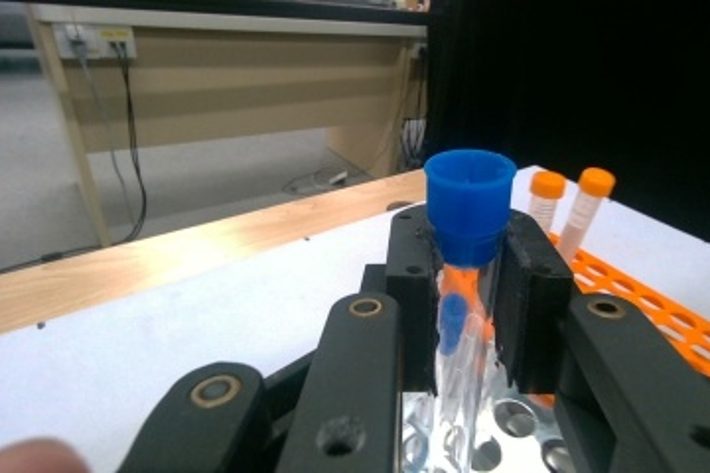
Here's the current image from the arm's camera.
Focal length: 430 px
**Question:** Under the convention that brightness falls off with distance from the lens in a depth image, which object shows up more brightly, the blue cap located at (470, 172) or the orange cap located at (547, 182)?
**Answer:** the blue cap

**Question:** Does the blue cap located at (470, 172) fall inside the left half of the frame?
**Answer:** no

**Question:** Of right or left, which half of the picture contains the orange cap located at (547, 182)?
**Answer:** right

